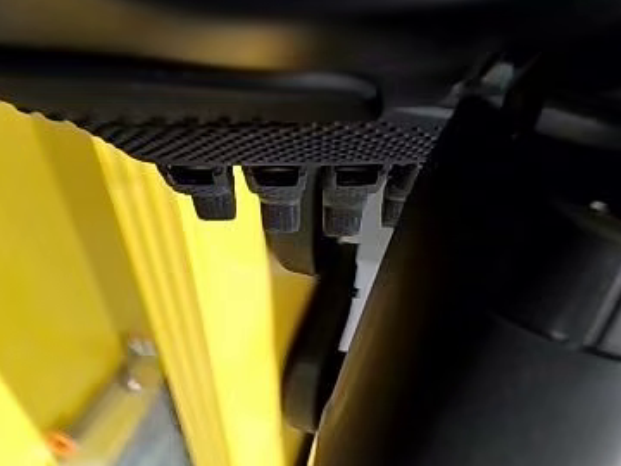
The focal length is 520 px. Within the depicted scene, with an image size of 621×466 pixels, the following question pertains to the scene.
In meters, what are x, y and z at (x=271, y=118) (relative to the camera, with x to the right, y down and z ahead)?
(-0.005, -0.015, 0.071)

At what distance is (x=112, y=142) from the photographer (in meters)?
0.091

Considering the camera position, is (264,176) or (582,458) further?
(264,176)

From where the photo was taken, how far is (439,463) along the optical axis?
0.194ft

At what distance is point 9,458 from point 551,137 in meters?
0.855

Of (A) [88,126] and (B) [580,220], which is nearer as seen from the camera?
(B) [580,220]

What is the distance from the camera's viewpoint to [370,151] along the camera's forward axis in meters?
0.097

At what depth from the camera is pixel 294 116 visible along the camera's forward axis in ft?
0.227

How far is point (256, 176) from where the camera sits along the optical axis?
0.484 feet

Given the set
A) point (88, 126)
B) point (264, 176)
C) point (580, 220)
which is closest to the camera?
point (580, 220)

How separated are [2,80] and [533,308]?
0.064m

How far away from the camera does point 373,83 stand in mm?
61

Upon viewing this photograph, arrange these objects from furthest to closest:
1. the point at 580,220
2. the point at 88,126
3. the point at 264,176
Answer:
the point at 264,176
the point at 88,126
the point at 580,220

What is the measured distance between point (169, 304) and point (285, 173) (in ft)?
0.708

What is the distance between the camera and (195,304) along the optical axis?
0.324 meters

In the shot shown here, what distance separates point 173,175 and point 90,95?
73mm

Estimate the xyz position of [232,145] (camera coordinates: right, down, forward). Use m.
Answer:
(-0.014, -0.015, 0.094)

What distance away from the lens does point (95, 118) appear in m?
0.072

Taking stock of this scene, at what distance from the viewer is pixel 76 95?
0.065 m

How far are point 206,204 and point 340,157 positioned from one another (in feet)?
0.260

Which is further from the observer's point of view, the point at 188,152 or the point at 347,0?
the point at 188,152

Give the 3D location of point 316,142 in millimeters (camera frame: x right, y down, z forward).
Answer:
(1, -15, 91)
